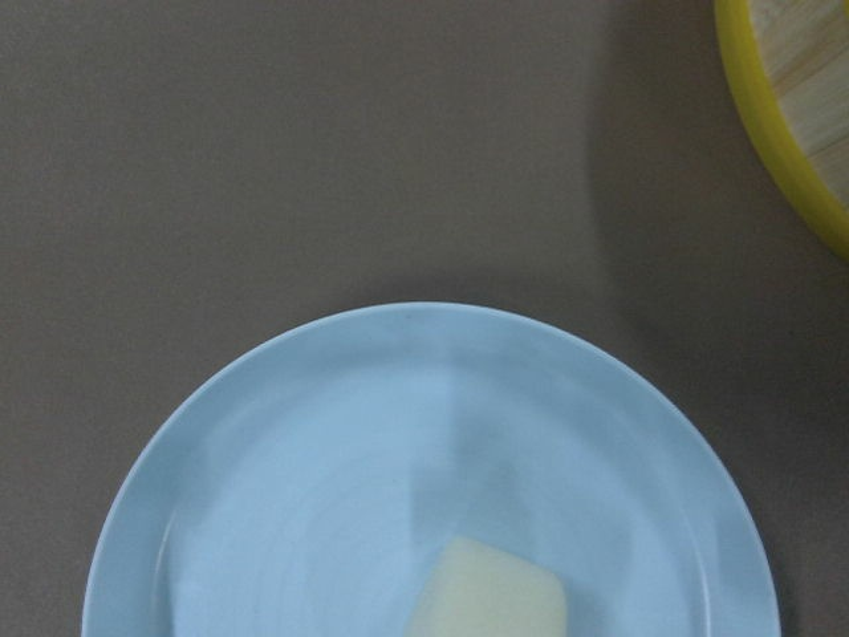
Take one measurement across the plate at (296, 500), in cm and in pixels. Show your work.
True size ≈ 15.6 cm
Edges: (131, 469), (724, 469)
Apparent size = 724 - 131 = 593 px
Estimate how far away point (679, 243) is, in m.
0.185
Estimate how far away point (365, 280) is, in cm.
18.9
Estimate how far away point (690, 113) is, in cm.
18.7
